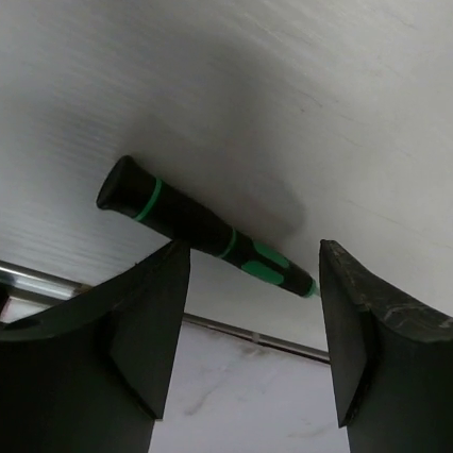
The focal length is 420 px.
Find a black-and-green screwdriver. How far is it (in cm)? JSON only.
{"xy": [134, 193], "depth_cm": 13.5}
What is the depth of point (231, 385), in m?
0.245
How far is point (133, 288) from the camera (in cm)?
9.5
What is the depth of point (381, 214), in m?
0.167
